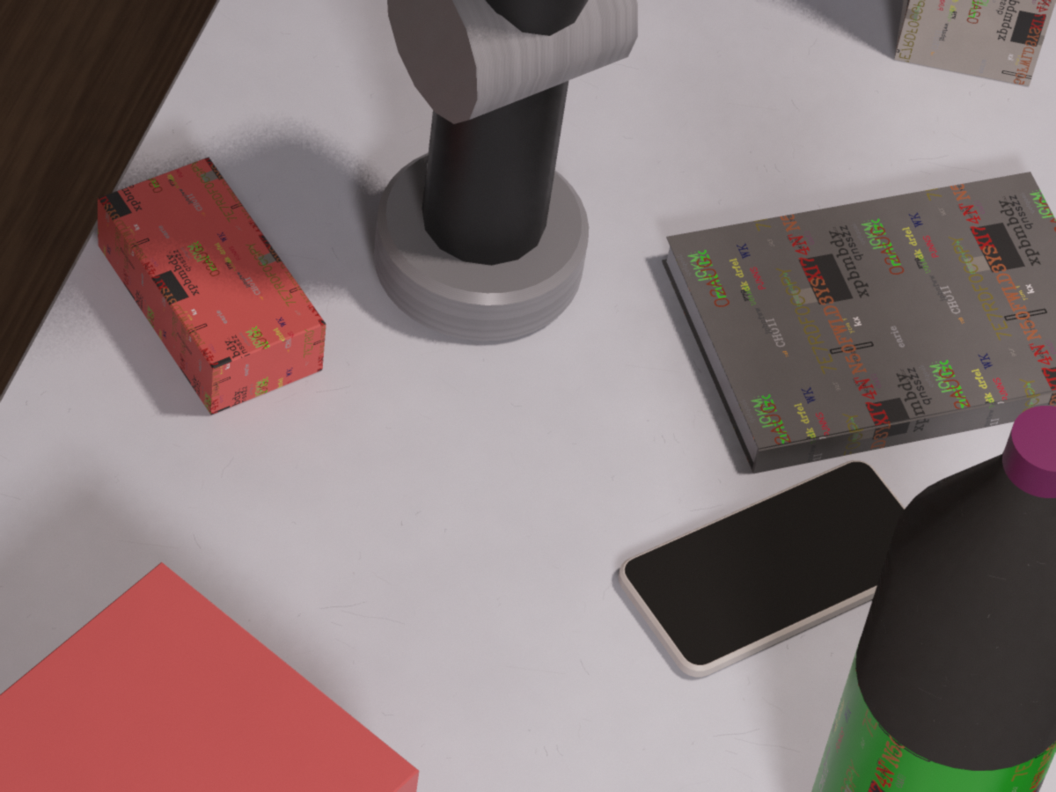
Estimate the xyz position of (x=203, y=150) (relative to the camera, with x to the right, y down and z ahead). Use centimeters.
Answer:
(-16.1, -12.2, 165.8)

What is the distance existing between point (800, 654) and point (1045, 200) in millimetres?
318

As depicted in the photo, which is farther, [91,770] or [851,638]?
[851,638]

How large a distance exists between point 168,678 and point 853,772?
28.0 centimetres

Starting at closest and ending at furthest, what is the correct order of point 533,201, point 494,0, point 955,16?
point 494,0 < point 533,201 < point 955,16

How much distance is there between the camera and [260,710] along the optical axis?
1.355 m

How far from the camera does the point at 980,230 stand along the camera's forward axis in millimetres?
1651

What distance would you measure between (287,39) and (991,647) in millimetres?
627

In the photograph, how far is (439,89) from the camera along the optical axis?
1.487m

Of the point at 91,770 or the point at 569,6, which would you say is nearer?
the point at 91,770

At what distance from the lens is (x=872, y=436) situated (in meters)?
1.573

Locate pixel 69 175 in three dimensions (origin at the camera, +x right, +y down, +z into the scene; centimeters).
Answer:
(-39.2, -18.9, 285.0)

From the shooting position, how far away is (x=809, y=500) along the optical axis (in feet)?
5.088

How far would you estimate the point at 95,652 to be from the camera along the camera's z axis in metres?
1.365

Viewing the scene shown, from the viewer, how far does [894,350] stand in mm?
1598

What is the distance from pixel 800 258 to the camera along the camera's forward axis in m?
1.628

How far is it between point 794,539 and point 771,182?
0.745 ft
